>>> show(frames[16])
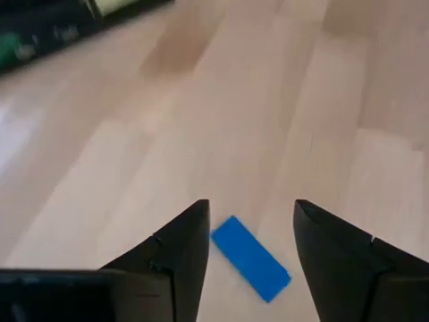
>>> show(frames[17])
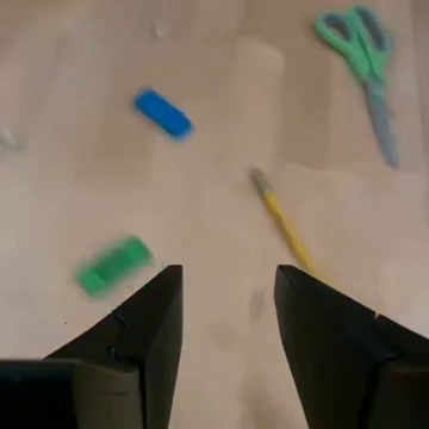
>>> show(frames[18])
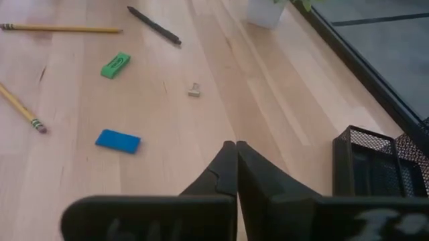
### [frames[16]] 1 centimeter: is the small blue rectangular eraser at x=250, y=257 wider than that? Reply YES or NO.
YES

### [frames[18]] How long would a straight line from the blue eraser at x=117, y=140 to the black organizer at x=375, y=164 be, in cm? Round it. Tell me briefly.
Just about 30 centimeters.

